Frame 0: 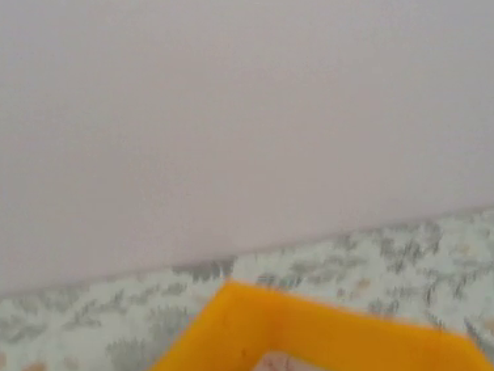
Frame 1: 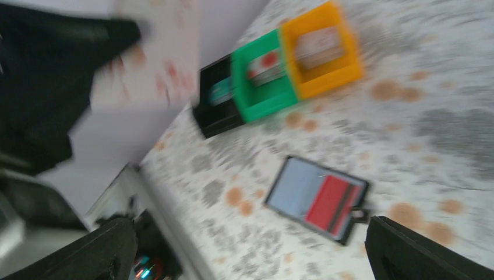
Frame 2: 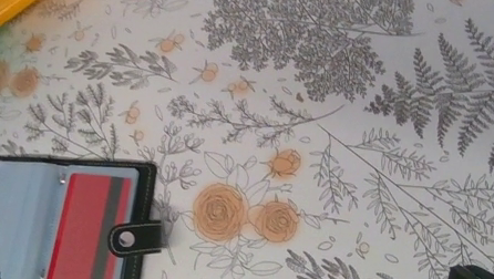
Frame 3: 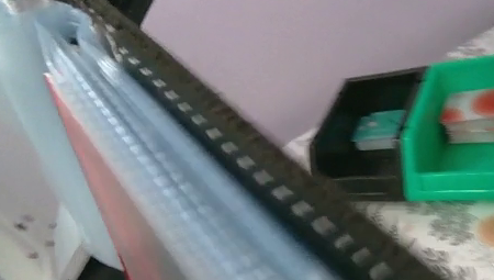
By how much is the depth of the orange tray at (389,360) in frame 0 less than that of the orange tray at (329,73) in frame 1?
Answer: 14.0 centimetres
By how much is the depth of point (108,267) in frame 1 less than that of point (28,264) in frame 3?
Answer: 34.0 centimetres
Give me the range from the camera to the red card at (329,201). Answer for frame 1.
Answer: 39.1 centimetres
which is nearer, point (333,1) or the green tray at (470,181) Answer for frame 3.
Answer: The green tray at (470,181)
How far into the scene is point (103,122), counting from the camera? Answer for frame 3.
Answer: 6.4 centimetres
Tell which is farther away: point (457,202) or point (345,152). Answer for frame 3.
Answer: Point (345,152)
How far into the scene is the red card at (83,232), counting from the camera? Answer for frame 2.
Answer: 33.9 centimetres
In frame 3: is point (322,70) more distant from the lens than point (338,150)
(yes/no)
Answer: Yes
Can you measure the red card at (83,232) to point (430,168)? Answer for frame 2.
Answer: 23.9 centimetres
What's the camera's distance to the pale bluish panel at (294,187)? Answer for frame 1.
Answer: 43.8 centimetres
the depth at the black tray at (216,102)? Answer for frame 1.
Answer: 64.8 centimetres
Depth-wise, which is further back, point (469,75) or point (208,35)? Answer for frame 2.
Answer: Point (208,35)
